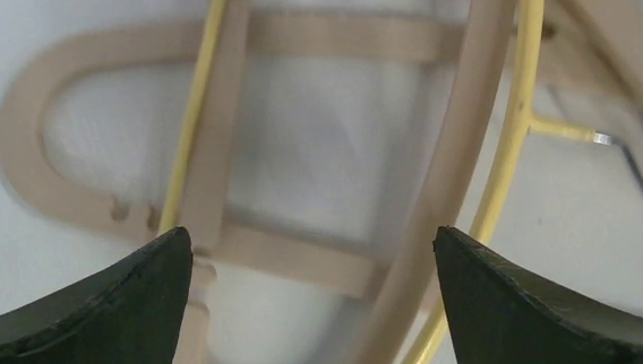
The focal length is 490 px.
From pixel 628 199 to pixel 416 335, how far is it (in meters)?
0.099

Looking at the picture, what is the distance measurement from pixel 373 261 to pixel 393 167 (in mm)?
38

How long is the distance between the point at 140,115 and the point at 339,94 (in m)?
0.081

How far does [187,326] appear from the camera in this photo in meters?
0.186

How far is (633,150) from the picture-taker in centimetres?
19.1

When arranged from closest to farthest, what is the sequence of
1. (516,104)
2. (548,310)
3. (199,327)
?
(548,310) < (516,104) < (199,327)

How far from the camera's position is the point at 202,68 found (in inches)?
7.40

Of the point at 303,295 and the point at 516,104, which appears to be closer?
the point at 516,104

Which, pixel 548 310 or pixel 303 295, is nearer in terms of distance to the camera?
pixel 548 310

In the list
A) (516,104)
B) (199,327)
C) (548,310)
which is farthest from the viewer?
(199,327)

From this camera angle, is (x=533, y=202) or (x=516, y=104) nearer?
(x=516, y=104)

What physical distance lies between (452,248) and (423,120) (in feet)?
0.248

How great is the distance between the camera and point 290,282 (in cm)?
19.1

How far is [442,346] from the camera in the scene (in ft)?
0.623

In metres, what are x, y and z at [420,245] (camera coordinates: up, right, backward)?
(-0.023, 0.036, -0.177)

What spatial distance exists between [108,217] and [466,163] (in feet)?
0.452

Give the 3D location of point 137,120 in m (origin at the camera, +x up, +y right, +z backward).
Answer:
(0.025, -0.075, -0.197)

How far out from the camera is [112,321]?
0.092 metres

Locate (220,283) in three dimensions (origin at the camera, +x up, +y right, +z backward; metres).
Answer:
(-0.040, -0.040, -0.191)

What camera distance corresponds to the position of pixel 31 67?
0.198m

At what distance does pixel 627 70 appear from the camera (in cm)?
17.0

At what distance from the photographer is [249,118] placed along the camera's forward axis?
19.6 centimetres

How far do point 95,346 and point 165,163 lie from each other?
0.118m
